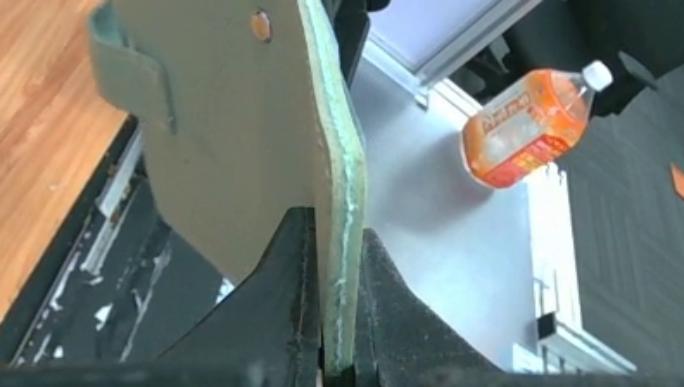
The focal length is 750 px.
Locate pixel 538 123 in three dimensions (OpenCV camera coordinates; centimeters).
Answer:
(22.9, -8.2, 86.7)

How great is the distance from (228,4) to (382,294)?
0.253 feet

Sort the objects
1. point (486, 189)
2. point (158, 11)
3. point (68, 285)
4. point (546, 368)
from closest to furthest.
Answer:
point (158, 11) → point (68, 285) → point (546, 368) → point (486, 189)

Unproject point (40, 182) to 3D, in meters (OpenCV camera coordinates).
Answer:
(-0.225, -0.009, 0.556)

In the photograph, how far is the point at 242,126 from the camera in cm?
16.3

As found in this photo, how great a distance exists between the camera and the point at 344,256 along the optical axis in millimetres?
111

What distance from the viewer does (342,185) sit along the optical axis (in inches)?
4.47

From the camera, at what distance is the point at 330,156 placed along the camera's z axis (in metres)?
0.116

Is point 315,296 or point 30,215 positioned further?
point 30,215

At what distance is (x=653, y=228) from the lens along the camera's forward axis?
3283 millimetres

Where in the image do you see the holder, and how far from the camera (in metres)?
[220, 107], 0.167 metres

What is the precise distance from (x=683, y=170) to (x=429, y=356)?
423.7 cm

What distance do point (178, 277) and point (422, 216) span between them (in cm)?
33.5

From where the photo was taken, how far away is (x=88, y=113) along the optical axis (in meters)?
0.614

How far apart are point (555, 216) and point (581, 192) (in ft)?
6.850

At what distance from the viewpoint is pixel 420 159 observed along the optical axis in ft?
2.942

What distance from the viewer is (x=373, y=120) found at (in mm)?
876

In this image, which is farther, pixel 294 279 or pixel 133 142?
pixel 133 142
